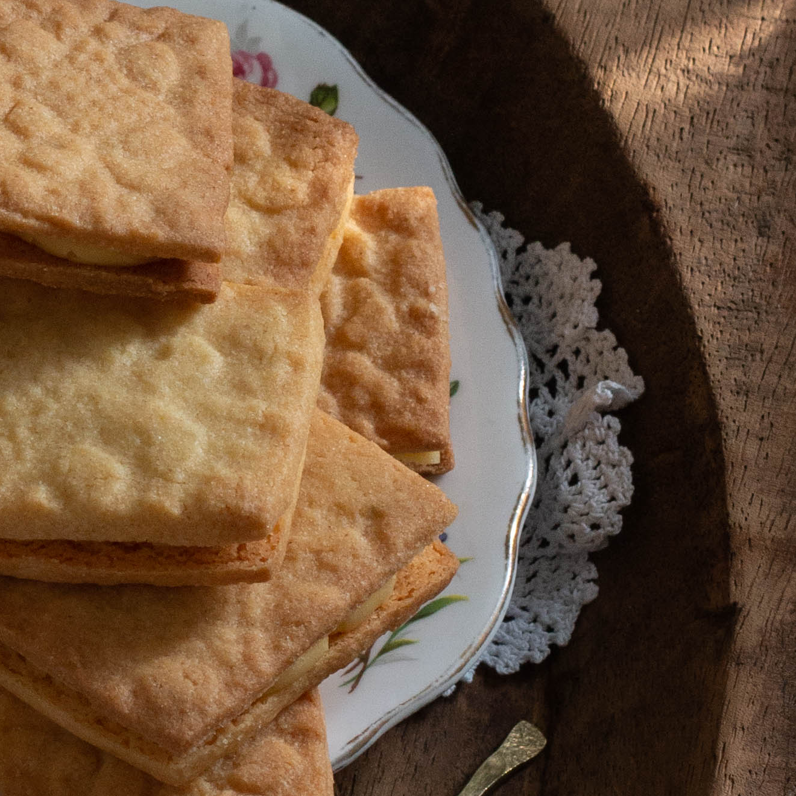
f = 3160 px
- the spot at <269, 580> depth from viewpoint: 46.9 centimeters
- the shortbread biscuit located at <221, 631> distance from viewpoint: 46.2 centimeters
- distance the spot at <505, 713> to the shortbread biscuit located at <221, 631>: 7.5 centimeters
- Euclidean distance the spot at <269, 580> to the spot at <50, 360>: 4.7 centimeters
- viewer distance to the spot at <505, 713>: 51.4 centimeters
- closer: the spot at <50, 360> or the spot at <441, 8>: The spot at <50, 360>
